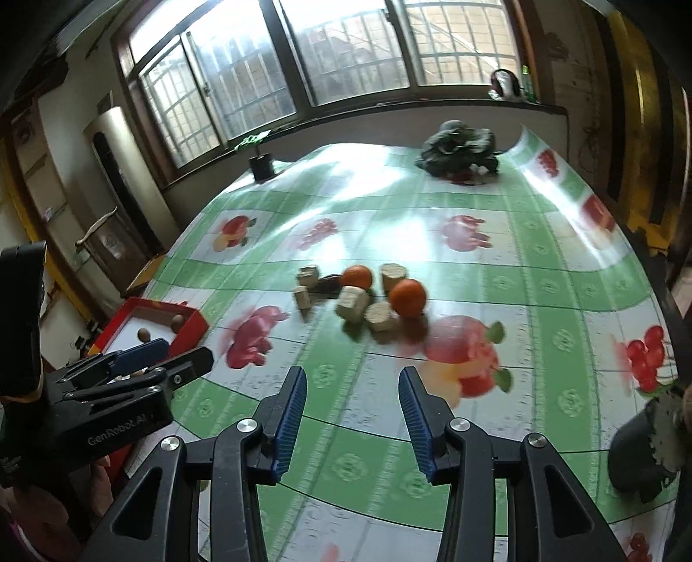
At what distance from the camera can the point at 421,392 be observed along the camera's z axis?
0.094 meters

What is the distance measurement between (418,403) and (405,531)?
0.112 meters

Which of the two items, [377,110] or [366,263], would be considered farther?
[377,110]

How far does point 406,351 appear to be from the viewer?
21.8 cm

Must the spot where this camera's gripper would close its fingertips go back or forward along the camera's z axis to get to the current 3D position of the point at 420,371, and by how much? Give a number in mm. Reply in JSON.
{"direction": "forward", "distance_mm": 72}

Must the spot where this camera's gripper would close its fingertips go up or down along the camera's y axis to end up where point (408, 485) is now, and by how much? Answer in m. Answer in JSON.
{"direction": "down", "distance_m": 0.081}

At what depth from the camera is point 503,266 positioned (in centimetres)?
25.4

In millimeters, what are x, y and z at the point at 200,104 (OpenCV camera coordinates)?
(-1075, -1466, 1302)

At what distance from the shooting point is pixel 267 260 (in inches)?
15.29

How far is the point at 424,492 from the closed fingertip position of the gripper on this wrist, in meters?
0.097

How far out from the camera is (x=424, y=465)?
6.9 cm

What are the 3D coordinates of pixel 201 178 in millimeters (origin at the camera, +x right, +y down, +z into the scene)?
(-1026, -892, 1515)

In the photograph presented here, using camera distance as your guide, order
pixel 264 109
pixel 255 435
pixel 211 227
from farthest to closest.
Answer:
pixel 264 109
pixel 211 227
pixel 255 435

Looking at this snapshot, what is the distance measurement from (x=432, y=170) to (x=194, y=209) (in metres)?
1.879

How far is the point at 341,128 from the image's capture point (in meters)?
1.149

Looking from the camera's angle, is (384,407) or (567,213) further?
(567,213)

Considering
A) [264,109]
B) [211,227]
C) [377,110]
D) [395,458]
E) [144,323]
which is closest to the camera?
[395,458]

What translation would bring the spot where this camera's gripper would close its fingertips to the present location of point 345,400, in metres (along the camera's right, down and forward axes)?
(-0.003, 0.037, 0.072)

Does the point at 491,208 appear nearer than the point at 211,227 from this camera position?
Yes

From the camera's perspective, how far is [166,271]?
45.0 cm

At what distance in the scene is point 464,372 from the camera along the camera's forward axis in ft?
0.619

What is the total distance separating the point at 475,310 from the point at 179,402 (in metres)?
0.317

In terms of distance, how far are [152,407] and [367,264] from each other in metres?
0.265

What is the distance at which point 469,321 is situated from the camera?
0.722ft

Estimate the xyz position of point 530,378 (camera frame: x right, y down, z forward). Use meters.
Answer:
(0.140, 0.056, 0.166)

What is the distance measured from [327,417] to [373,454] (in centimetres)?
4.7

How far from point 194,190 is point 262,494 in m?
2.033
